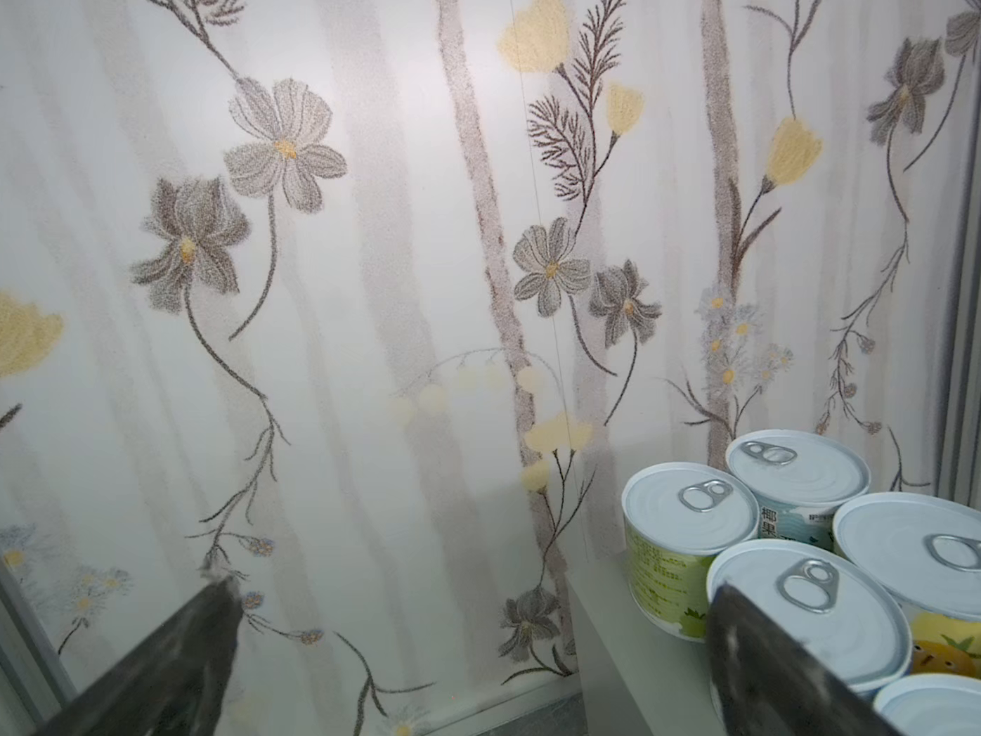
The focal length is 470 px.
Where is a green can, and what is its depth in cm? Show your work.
Position in the image: (689, 508)
Endpoints: (641, 610), (710, 467)
Size in pixels = √((710 − 641)² + (610 − 467)²) = 159 px
Physical size ≈ 9.3 cm
Distance from the camera = focal length × physical size ÷ size in pixels = 470 × 9.3 ÷ 159 = 27.5 cm
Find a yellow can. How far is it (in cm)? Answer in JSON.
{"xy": [966, 576], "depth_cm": 21.0}
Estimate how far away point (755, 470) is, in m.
0.29
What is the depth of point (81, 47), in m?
0.38
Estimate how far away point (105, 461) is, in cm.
45.6
